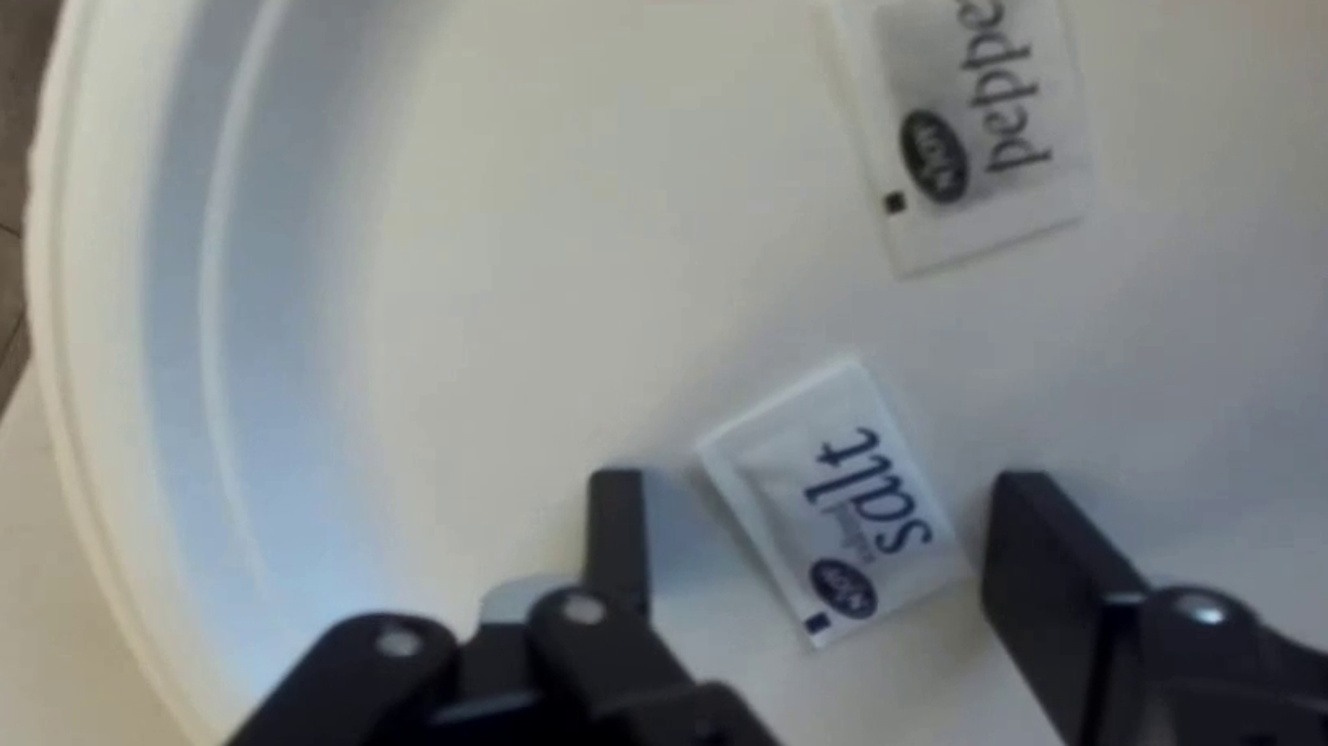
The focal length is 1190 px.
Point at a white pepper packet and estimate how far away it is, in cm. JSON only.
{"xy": [941, 15], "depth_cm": 14.1}
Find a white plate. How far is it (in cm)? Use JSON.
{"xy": [457, 234], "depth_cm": 15.0}
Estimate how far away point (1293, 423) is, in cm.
16.3
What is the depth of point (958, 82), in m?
0.144
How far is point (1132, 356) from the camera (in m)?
0.159
